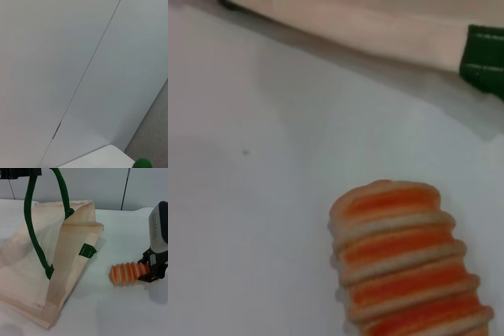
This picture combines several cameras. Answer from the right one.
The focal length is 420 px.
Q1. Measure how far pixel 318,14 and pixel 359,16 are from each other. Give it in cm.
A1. 2.4 cm

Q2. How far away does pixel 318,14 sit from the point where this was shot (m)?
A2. 0.244 m

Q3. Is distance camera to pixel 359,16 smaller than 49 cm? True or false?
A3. true

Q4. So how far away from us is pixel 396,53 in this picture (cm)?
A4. 24.4 cm

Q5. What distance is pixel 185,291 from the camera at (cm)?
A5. 21.7 cm

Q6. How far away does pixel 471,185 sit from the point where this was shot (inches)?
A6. 9.7 in

